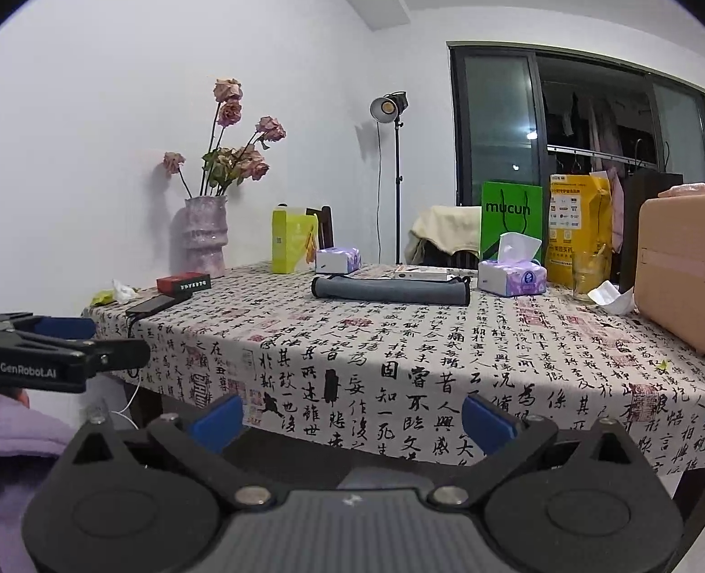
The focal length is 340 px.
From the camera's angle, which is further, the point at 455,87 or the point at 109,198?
the point at 455,87

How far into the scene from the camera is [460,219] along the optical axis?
67.15 inches

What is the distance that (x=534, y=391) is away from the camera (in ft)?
0.93

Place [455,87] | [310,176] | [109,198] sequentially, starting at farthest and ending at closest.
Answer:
[455,87] → [310,176] → [109,198]

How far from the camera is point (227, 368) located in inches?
17.06

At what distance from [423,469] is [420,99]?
2449 millimetres

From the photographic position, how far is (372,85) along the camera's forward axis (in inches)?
87.30

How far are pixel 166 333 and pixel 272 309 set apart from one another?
186 millimetres

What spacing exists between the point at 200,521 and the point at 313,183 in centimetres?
169.5

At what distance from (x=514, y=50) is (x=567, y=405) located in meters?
2.67

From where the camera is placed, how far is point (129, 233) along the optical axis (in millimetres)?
755

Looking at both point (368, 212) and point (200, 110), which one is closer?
point (200, 110)

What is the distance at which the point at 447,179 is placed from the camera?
220.4 cm

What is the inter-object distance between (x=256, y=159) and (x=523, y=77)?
2252 millimetres

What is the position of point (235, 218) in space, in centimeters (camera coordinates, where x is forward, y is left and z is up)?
(115.4, 42.2, 25.0)

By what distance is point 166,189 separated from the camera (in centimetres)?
85.3

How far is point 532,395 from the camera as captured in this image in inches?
11.20

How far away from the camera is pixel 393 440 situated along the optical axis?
13.56 inches

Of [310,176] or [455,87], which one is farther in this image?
[455,87]

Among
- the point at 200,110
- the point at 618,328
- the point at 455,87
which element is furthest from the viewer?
the point at 455,87

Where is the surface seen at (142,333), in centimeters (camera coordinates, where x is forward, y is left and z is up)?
(51.2, 37.6, -7.7)

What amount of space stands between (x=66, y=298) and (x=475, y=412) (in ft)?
2.83

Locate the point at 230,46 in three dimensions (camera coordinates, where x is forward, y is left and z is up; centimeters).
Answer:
(97.7, 45.6, 92.2)
